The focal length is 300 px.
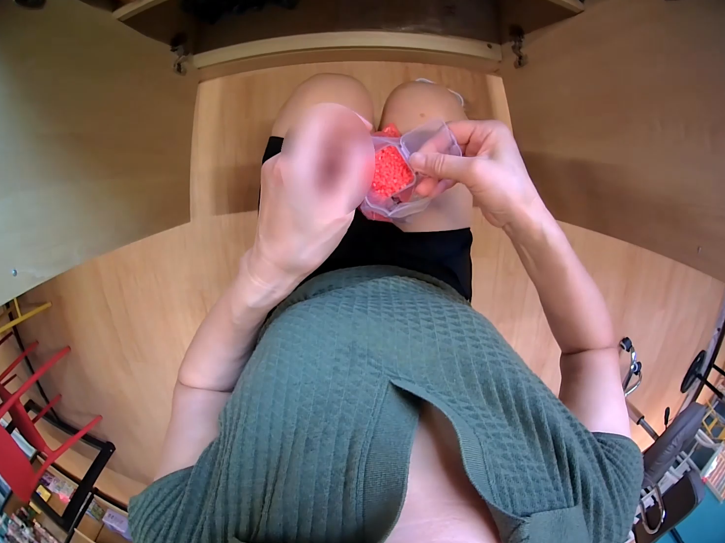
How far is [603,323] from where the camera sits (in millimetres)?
248

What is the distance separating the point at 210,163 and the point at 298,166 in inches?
25.26

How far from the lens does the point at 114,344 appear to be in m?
0.808

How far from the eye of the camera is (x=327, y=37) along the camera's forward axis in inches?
20.82

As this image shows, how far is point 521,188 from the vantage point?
21.5 cm

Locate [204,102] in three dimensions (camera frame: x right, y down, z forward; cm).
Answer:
(-42.3, -44.8, 62.9)

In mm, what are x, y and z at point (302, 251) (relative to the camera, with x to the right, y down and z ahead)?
(-41, -14, 205)

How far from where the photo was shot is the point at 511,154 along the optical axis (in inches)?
8.54

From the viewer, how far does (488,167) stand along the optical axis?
214mm

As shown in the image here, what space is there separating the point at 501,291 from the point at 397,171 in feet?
2.375

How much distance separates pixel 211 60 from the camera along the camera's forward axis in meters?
0.528

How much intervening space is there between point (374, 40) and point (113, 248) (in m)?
0.693

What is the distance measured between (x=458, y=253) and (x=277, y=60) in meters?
0.589

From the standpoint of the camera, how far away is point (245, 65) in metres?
0.555

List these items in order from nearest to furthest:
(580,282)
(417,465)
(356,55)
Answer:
(417,465)
(580,282)
(356,55)

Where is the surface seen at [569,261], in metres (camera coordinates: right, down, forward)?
(0.196, -0.009, 0.237)

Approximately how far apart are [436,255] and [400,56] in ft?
1.665

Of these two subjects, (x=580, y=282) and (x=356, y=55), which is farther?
(x=356, y=55)

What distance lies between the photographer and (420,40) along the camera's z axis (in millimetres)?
531

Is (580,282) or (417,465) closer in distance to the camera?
(417,465)

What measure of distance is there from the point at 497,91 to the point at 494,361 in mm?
747

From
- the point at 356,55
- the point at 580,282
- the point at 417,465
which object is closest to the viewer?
the point at 417,465
